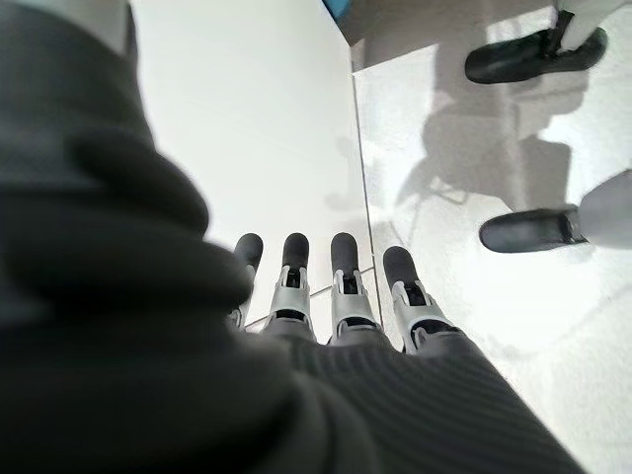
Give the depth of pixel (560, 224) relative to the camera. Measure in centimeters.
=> 42.4 cm
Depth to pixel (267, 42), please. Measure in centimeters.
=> 32.1 cm
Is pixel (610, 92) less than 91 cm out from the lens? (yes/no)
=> Yes
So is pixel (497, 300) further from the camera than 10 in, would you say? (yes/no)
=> Yes
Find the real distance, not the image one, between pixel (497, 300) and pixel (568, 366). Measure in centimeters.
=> 13.9 cm
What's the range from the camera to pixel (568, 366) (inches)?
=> 18.0 in
